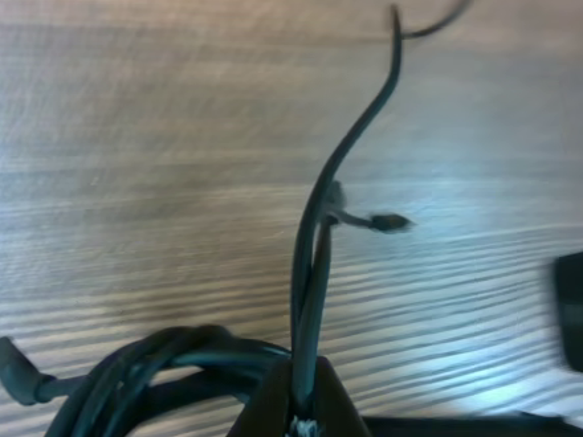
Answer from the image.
Of the two, point (457, 297) and point (0, 232), the farther is point (457, 297).
